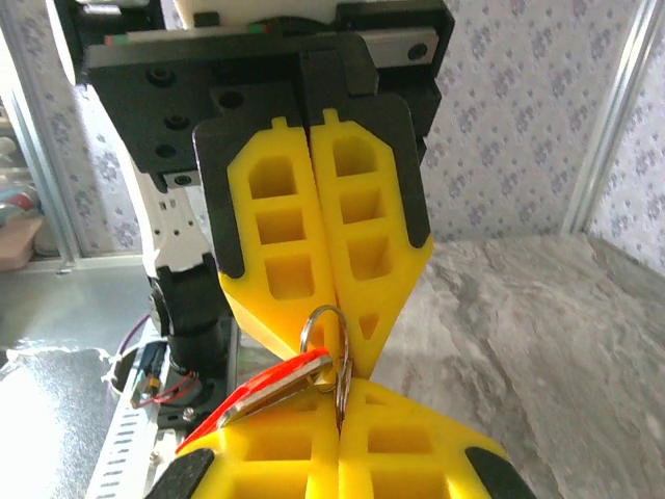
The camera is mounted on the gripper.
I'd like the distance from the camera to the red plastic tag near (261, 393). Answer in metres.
The red plastic tag near (261, 393) sits about 0.074 m away.
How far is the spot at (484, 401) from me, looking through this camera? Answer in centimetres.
46.3 cm from the camera.
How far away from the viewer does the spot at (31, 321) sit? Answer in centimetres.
Its depth is about 56.9 cm.
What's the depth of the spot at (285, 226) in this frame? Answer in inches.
Roughly 3.8 in.
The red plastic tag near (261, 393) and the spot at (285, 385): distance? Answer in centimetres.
I'd say 0.5 cm.
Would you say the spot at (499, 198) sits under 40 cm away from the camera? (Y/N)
N.
